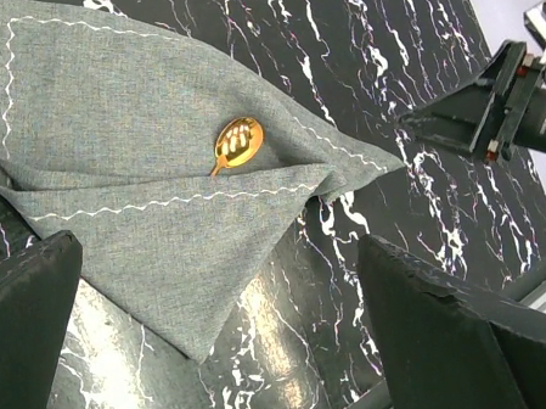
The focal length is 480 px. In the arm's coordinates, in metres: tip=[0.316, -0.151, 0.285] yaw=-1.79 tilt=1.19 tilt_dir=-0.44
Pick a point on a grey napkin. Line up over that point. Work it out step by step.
Grey napkin: at (106, 110)
Spot straight below the gripper: (66, 284)
Error right in the picture ≈ 0.019 m
Error up in the picture ≈ 0.154 m
Picture right, in the arm's axes = (cos(yaw), sin(yaw)) = (cos(-1.79), sin(-1.79)) = (-0.217, -0.976)
Picture up, in the arm's axes = (-sin(yaw), cos(yaw)) = (0.976, -0.217)
Move = error right * picture right + error up * picture up = 0.019 * (-0.217, -0.976) + 0.154 * (0.976, -0.217) = (0.146, -0.052) m
Target = tip + move = (0.316, -0.151) + (0.146, -0.052) = (0.462, -0.203) m
Length of the move = sqrt(0.146^2 + (-0.052)^2) = 0.155 m
Already lined up (within 0.02 m)? 0.155 >= 0.02, so no
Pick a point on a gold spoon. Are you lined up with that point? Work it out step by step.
Gold spoon: at (241, 138)
Spot straight below the gripper: (66, 284)
Error right in the picture ≈ 0.147 m
Error up in the picture ≈ 0.144 m
Picture right, in the arm's axes = (cos(yaw), sin(yaw)) = (cos(-1.79), sin(-1.79)) = (-0.217, -0.976)
Picture up, in the arm's axes = (-sin(yaw), cos(yaw)) = (0.976, -0.217)
Move = error right * picture right + error up * picture up = 0.147 * (-0.217, -0.976) + 0.144 * (0.976, -0.217) = (0.109, -0.175) m
Target = tip + move = (0.316, -0.151) + (0.109, -0.175) = (0.425, -0.326) m
Length of the move = sqrt(0.109^2 + (-0.175)^2) = 0.206 m
Lined up (within 0.02 m)? 0.206 >= 0.02, so no
